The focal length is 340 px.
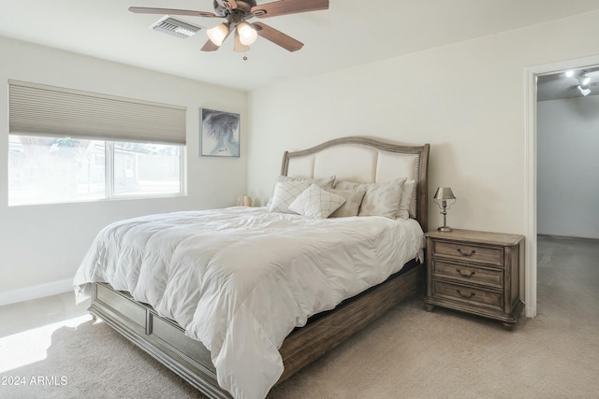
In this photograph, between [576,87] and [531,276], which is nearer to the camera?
[531,276]

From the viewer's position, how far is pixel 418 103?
3.49 m

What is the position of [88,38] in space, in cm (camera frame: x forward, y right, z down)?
(313, -197, -150)

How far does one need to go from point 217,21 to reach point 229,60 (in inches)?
37.6

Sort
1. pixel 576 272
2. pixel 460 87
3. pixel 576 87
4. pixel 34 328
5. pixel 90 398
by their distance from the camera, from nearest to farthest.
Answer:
1. pixel 90 398
2. pixel 34 328
3. pixel 460 87
4. pixel 576 272
5. pixel 576 87

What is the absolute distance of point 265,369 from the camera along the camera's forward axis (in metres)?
1.49

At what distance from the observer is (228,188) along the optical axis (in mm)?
5039

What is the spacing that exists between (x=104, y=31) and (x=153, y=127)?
4.42 feet

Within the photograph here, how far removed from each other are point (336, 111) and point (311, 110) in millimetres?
407

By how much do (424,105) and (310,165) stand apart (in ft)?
4.92

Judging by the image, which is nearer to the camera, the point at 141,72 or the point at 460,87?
the point at 460,87

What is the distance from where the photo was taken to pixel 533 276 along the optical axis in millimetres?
2883

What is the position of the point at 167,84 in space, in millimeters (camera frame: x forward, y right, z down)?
(4270, -1681, -1461)

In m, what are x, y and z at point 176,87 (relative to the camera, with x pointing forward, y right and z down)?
(4.37, -1.60, -1.46)

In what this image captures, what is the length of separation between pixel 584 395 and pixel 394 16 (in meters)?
2.77

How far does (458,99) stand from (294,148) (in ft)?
7.03

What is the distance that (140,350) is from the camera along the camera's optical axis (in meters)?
2.29

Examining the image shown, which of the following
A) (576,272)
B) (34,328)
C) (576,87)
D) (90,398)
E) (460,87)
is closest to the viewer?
(90,398)

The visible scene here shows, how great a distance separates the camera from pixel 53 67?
3.40 m

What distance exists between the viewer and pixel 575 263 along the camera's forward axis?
173 inches

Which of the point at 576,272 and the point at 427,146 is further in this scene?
the point at 576,272

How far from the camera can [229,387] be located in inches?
56.9

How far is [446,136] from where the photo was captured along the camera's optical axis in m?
3.32
